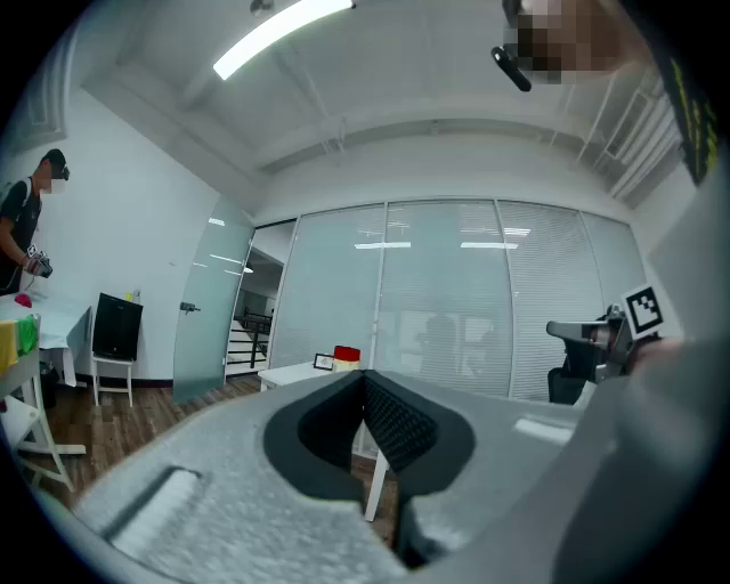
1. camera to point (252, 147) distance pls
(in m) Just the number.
1.84
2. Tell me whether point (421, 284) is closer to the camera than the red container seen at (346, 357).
no
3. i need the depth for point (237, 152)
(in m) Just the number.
1.77
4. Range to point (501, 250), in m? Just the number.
1.24
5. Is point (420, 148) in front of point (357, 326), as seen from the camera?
no
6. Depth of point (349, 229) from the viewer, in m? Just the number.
1.71
